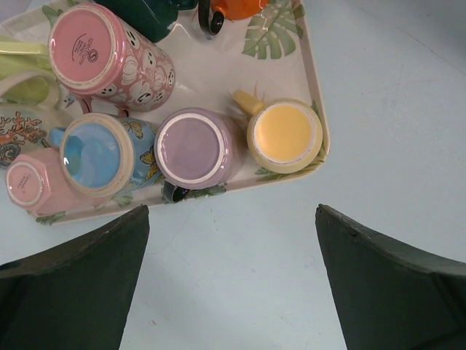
**Question:** If you want to line up with the flowered tray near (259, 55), is it a left or a right move?
**Answer:** right

**Question:** how far do I still have to push forward to be even with the flowered tray
Give it in centimeters.
**Answer:** 25.7

**Question:** find the forward offset of the white handle near (10, 82) from the fingertips along the approach axis
Give it in centimeters.
**Answer:** 21.8

**Question:** side-to-side offset of the white handle near (10, 82) from fingertips
Give it in centimeters. Positive means right.
**Answer:** -26.3

**Question:** If we only count the gripper's forward direction, how far is the orange mug near (234, 14) from the fingertips in centimeters?
**Answer:** 28.7

**Question:** How far sideways must you move the gripper to be aligned with the yellow-green mug near (285, 133) in centimeters? Use signs: + is right.
**Answer:** 4.7

**Question:** How far across, left or right, is the orange mug near (234, 14) from the jaws in centimeters? Positive means right.
**Answer:** 0.1

